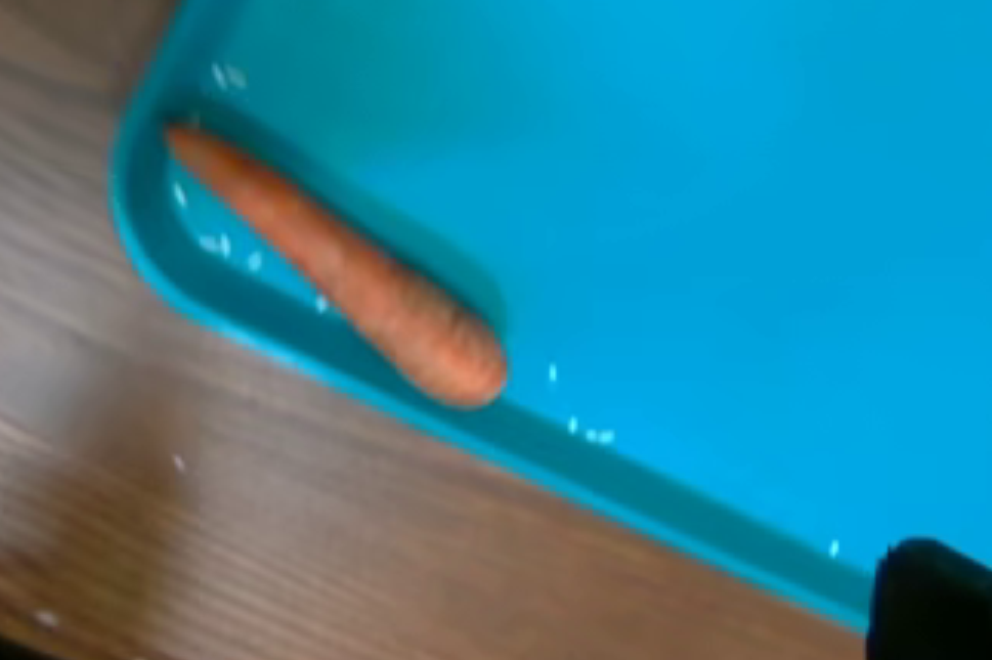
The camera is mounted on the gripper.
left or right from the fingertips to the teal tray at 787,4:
right
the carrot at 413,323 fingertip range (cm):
19.8
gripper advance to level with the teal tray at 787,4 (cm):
21.9
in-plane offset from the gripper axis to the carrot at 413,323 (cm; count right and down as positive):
(0.4, 8.3)
